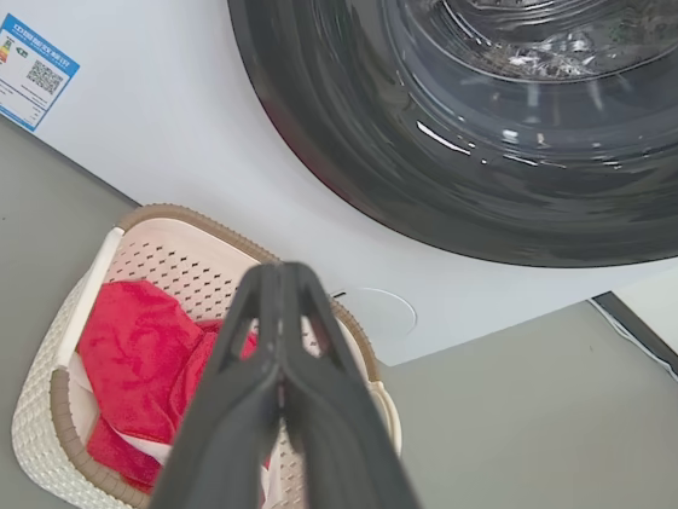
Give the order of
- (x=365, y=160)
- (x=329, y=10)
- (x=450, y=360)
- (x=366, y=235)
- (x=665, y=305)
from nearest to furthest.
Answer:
(x=329, y=10) → (x=365, y=160) → (x=366, y=235) → (x=450, y=360) → (x=665, y=305)

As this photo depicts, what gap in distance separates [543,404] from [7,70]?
96.0cm

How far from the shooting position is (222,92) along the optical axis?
48.5 cm

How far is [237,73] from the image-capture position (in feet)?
1.527

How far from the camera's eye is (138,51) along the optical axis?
0.465 m

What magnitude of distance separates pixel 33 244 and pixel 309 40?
32.7cm

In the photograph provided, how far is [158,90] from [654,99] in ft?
1.318

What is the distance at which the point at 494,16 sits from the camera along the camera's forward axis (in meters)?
0.454

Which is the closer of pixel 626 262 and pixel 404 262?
pixel 626 262

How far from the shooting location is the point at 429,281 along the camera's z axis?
0.653m

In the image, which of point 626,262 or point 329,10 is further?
point 626,262

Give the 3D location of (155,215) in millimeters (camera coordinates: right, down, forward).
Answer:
(-151, -32, 475)

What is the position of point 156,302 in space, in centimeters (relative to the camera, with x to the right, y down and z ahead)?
(-17.5, 4.6, 56.1)

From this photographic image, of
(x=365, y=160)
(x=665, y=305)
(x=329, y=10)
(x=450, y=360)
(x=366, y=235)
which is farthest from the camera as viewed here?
(x=665, y=305)

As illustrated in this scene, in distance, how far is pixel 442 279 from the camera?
0.646 meters

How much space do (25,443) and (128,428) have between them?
83 millimetres

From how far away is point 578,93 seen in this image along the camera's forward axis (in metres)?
0.488

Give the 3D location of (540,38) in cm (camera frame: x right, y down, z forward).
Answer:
(15.8, -17.1, 46.6)

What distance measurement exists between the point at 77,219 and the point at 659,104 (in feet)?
1.734

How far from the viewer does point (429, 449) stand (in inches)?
32.16

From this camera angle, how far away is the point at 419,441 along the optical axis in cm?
80.7

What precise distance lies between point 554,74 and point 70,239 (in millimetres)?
464

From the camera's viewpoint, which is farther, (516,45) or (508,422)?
(508,422)
